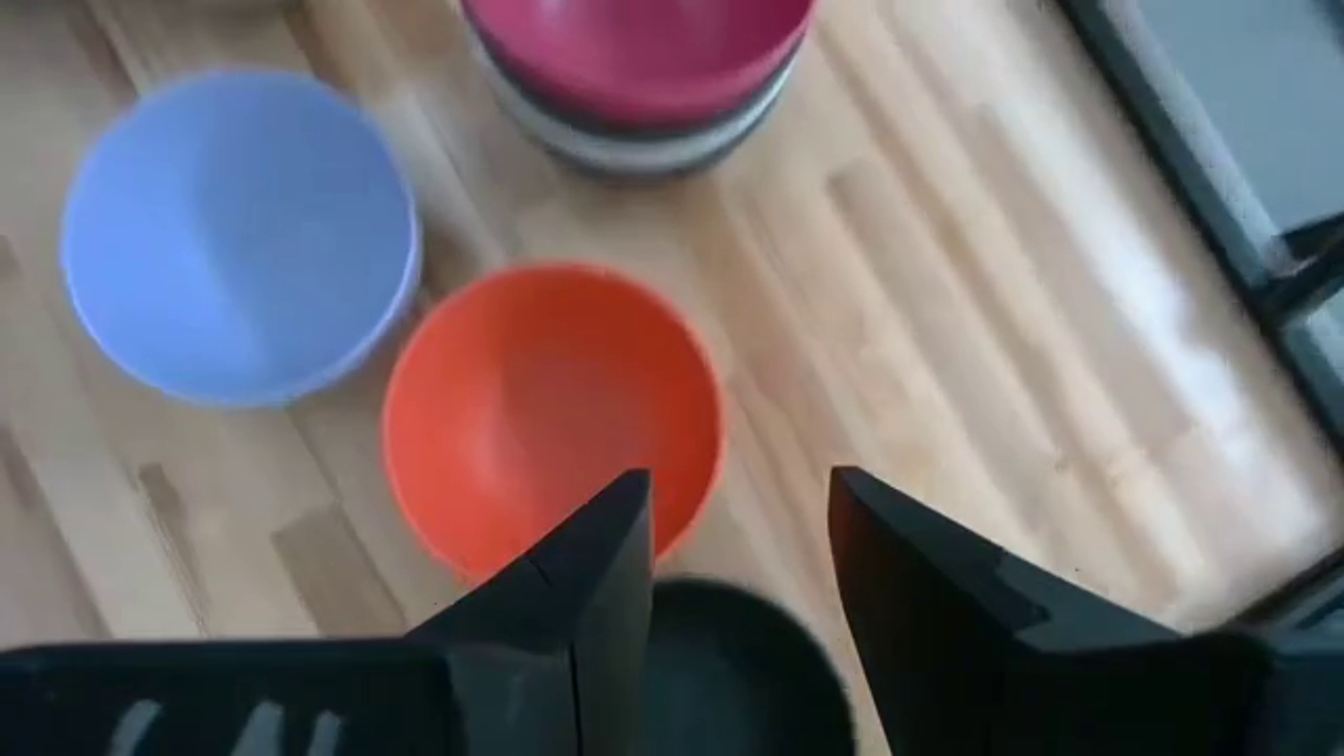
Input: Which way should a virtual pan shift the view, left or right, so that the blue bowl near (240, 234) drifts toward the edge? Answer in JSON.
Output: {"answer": "right"}
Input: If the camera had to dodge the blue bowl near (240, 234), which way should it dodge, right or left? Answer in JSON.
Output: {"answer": "right"}
